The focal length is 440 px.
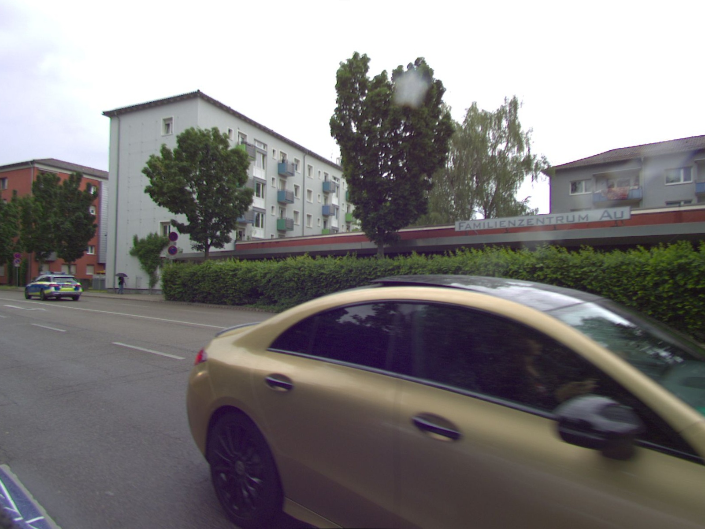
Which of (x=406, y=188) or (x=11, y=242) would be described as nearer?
(x=406, y=188)

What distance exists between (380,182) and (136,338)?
10.3 metres

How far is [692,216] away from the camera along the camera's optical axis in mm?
14423

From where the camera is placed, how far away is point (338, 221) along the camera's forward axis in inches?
2222

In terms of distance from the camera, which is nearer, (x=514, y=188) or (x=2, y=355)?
(x=2, y=355)

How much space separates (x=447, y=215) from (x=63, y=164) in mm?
56335

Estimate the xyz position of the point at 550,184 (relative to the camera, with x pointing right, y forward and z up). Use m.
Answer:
(20.11, 44.89, 7.92)

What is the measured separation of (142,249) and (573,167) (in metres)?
40.1

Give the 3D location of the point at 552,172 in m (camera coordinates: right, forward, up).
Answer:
(18.76, 41.45, 8.44)

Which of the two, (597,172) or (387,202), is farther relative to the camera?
(597,172)

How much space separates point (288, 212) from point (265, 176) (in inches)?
190

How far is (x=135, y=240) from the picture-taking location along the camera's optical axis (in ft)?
120

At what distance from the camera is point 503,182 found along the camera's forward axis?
38.1m

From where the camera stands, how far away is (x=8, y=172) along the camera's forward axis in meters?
57.0

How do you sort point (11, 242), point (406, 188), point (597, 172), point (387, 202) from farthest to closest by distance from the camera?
point (11, 242), point (597, 172), point (387, 202), point (406, 188)

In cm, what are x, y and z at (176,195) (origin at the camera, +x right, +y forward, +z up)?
(-978, 2428, 371)

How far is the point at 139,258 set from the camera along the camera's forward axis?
36.0 meters

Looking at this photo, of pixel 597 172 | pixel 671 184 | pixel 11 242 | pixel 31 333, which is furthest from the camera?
pixel 11 242

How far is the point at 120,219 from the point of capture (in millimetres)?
37404

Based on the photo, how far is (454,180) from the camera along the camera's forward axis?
136 feet

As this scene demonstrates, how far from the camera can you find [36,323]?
45.2 feet

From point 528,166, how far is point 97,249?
186 ft

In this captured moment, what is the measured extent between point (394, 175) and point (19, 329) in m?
13.4
